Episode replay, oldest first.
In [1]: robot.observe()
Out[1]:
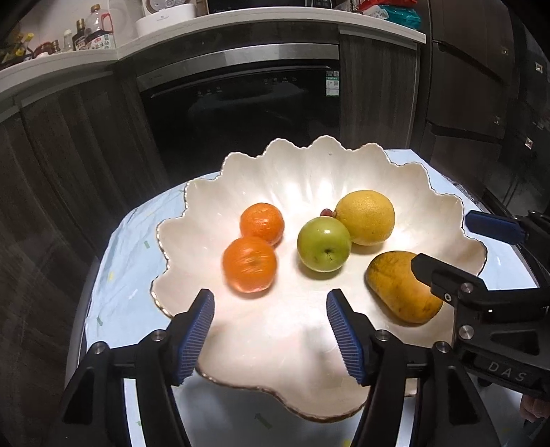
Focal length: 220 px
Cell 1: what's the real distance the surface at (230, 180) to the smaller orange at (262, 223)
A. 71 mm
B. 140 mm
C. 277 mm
A
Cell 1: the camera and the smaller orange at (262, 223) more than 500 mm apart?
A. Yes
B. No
B
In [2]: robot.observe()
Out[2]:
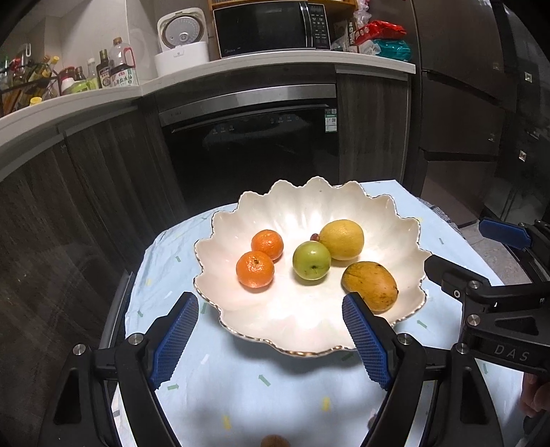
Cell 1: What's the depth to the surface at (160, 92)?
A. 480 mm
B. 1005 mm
A
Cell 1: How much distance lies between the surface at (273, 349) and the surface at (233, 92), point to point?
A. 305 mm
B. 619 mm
B
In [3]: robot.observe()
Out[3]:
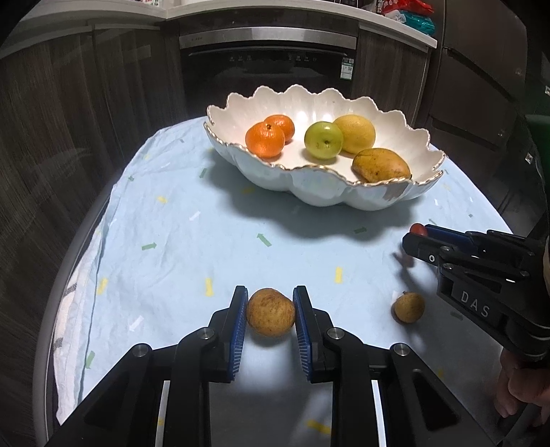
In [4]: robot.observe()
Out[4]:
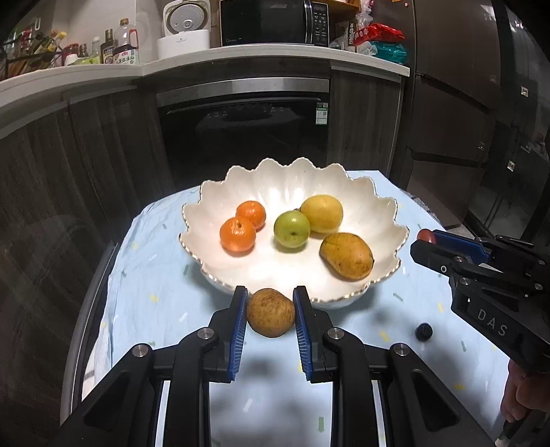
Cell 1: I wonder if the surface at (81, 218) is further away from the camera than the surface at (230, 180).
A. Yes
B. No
A
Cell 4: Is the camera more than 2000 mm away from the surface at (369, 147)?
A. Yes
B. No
B
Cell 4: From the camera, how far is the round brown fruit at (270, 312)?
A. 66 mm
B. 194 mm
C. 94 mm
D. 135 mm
C
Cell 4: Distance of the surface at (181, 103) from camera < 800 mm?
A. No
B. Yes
B
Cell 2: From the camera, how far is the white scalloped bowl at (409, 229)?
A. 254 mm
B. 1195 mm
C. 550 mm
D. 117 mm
A
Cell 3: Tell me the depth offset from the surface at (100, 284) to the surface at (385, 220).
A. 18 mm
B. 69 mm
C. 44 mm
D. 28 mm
B
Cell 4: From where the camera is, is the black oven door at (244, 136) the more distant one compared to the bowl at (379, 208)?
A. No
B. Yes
B
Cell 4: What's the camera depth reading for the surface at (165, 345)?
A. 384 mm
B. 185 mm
B
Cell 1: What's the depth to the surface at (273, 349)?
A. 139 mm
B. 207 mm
A
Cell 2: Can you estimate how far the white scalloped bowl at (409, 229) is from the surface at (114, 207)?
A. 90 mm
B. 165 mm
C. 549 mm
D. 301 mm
C
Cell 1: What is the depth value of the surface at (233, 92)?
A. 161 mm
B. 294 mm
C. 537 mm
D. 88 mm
C
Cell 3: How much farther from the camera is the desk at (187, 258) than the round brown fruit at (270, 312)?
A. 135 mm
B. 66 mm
B
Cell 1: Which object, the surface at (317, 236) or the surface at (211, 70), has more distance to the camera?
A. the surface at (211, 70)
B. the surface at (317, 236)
A
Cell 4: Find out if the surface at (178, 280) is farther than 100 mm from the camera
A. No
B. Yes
B
